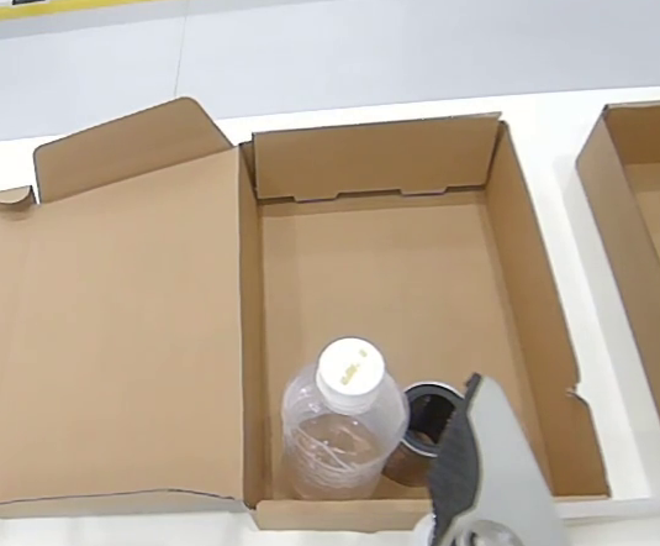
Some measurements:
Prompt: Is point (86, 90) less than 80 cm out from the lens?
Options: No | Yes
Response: No

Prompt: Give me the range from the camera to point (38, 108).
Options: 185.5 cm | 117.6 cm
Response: 185.5 cm

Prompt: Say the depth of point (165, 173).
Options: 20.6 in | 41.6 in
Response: 20.6 in

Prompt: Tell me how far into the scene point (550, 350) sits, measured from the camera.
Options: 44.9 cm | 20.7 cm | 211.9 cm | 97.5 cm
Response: 44.9 cm

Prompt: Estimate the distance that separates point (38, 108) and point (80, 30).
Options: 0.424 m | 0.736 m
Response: 0.424 m

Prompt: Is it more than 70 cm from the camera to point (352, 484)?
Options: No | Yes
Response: No

